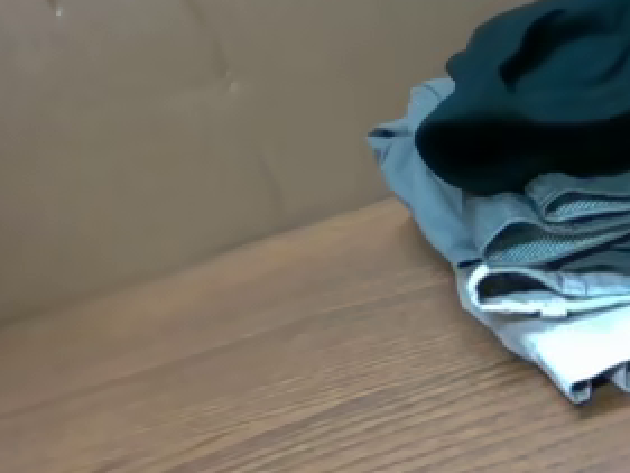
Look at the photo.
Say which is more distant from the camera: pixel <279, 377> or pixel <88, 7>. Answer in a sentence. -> The farther one is pixel <88, 7>.
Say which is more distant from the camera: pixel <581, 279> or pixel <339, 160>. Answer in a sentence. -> The farther one is pixel <339, 160>.
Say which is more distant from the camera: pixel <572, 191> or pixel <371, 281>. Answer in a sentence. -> The farther one is pixel <371, 281>.
